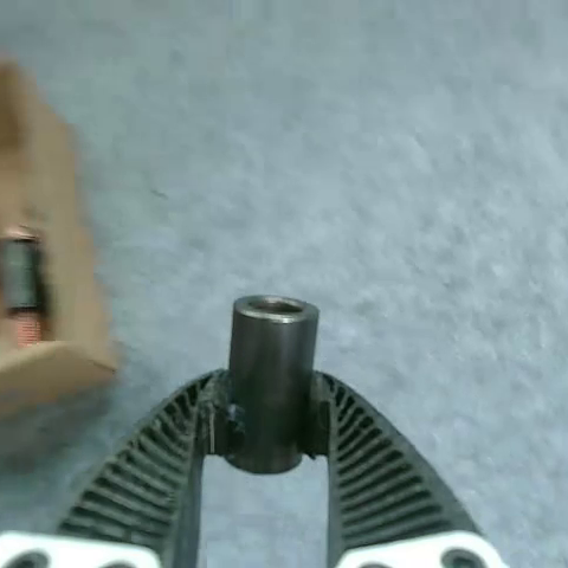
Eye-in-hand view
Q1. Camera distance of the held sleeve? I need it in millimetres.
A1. 115mm

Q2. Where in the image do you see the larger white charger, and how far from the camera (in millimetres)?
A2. Not visible

